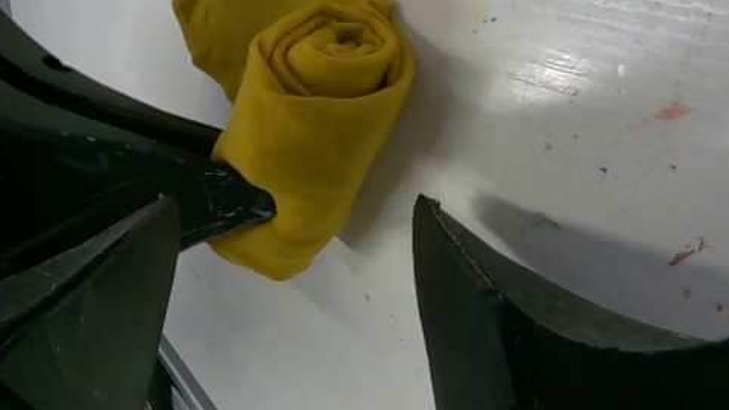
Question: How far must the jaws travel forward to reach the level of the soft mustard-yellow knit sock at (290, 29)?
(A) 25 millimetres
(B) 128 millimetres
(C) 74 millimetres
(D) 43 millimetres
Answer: D

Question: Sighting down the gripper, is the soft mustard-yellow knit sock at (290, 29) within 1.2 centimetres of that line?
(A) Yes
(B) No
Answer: B

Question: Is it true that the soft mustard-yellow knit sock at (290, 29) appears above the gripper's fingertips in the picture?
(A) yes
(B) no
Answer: A

